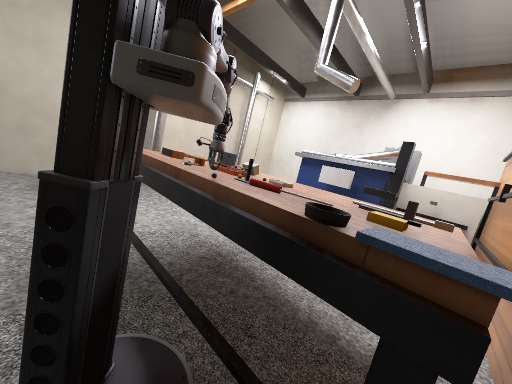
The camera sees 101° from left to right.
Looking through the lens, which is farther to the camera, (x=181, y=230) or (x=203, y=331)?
(x=181, y=230)

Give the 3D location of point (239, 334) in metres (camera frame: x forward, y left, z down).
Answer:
(1.274, 0.099, 0.854)

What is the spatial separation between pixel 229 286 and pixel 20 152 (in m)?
4.017

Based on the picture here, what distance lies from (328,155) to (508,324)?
10.060 ft

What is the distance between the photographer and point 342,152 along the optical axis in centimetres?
585.9

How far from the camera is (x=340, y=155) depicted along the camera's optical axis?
12.851 ft

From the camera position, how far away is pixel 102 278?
0.541 meters

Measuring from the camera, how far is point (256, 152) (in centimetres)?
694.6

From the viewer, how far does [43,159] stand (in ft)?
11.454

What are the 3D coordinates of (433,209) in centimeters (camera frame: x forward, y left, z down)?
(371.8, -310.4, 30.6)

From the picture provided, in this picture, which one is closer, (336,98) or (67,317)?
(67,317)

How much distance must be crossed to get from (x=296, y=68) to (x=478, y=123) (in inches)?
168.44

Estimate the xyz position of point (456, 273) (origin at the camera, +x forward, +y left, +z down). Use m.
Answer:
(0.365, -0.344, 0.140)

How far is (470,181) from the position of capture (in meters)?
3.679

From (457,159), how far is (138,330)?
19.139 ft

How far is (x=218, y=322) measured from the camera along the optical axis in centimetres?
132.7

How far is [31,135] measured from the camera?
10.916ft

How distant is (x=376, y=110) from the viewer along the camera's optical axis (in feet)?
17.549

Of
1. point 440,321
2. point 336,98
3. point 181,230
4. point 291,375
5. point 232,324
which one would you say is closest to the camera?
point 440,321

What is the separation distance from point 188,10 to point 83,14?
0.624 ft

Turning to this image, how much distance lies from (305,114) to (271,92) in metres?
1.280

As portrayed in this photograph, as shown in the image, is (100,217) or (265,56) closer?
(100,217)

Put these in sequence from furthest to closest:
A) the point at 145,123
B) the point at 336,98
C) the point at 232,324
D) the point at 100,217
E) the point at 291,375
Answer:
the point at 336,98 → the point at 232,324 → the point at 291,375 → the point at 145,123 → the point at 100,217
